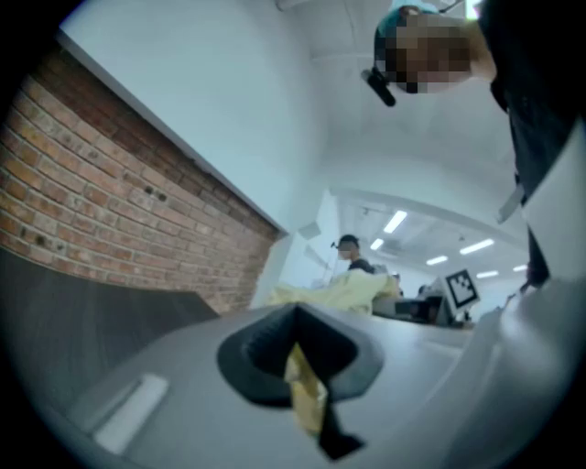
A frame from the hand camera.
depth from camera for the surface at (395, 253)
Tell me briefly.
506 cm.
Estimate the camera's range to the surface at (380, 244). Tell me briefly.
Roughly 436 cm from the viewpoint.
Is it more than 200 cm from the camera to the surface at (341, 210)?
yes
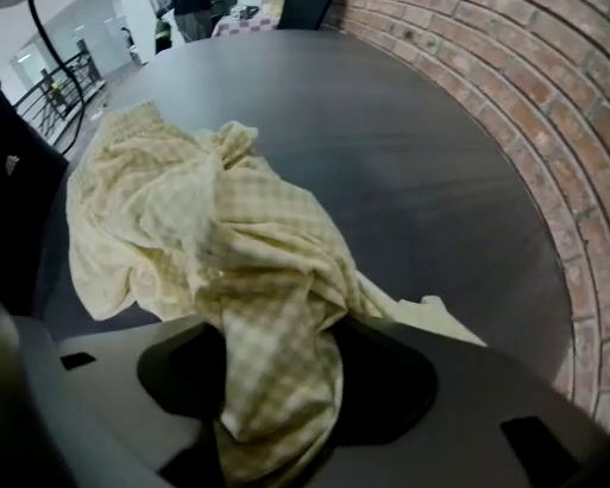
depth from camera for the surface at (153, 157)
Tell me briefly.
8 cm.
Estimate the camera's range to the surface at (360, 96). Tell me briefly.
Roughly 22 cm from the viewpoint.
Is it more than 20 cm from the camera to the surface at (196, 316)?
no
